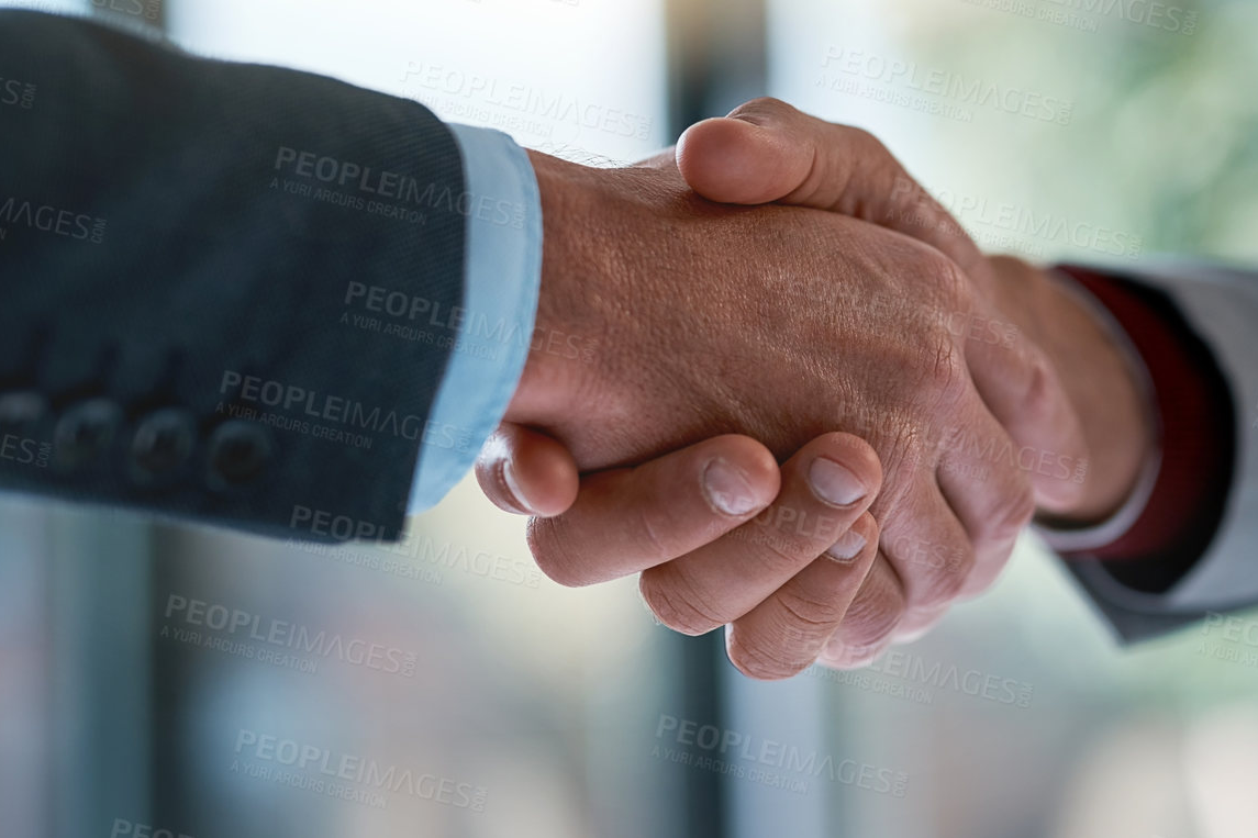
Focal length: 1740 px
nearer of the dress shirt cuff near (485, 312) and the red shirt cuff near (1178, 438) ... the dress shirt cuff
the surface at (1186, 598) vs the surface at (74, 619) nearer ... the surface at (1186, 598)
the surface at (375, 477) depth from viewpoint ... 35.9 cm
